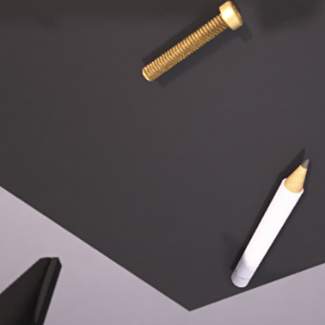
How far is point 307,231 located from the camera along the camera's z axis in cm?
27.2

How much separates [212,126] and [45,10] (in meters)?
0.108

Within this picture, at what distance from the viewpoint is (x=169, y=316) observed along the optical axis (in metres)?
2.073

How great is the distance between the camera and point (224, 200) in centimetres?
25.8

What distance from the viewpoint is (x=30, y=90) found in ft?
0.695

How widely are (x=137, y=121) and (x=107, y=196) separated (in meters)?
0.071

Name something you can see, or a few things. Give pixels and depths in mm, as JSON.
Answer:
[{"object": "bolt", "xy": [195, 40], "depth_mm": 172}, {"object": "marker", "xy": [270, 224], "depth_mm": 250}]

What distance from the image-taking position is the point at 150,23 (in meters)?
0.179

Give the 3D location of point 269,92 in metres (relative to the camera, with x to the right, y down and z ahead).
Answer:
(0.060, -0.039, 0.197)

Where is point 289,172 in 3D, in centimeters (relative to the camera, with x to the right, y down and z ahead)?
(8.4, 0.7, 23.5)

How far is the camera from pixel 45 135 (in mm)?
233

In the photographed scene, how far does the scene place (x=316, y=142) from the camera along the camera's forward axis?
217mm

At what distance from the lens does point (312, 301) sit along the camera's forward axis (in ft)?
6.105
